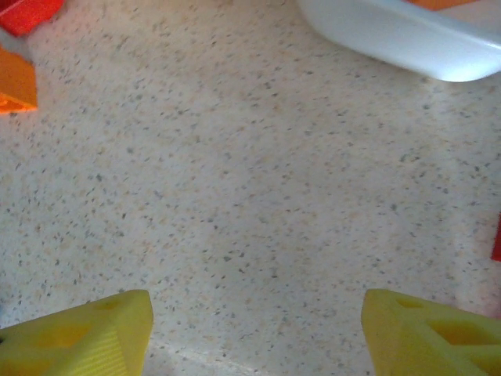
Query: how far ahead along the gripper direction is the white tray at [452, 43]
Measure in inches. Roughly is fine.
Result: That'd be 3 in.
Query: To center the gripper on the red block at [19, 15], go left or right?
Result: Confirmed: left.
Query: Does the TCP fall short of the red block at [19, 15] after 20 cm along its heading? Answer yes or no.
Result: no
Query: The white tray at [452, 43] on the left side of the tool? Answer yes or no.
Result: no
